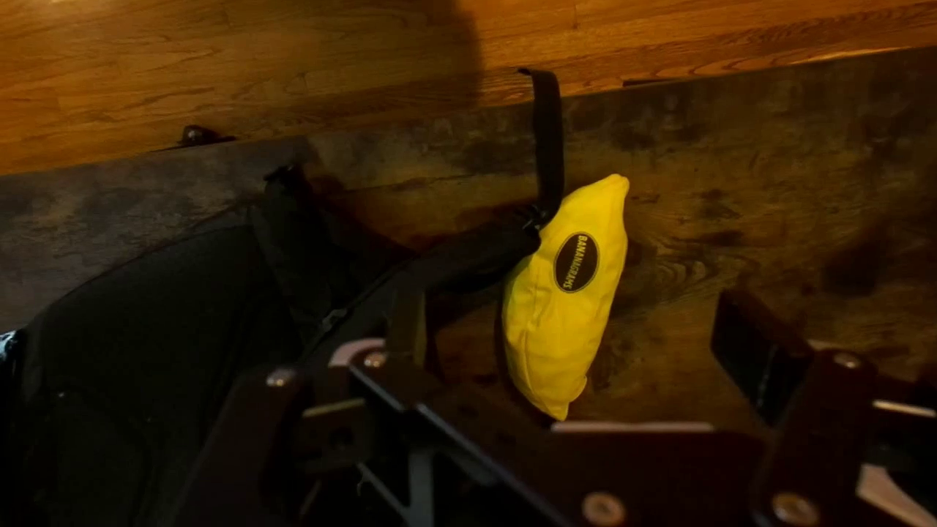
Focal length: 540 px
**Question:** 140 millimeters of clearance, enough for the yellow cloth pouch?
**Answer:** yes

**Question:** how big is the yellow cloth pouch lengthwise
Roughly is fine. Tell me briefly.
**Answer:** About 182 millimeters, I think.

